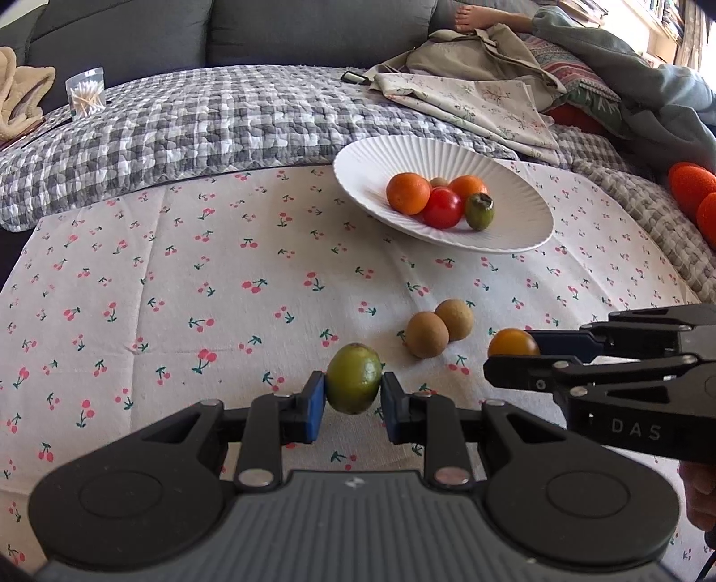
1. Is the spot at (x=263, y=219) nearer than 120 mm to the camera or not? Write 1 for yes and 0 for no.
0
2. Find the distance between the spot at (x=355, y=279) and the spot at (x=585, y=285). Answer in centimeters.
23.6 cm.
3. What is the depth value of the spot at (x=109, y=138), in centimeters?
28.3 cm.
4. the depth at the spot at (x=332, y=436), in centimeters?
16.7 cm.
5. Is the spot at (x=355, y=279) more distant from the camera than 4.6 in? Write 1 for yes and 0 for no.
1
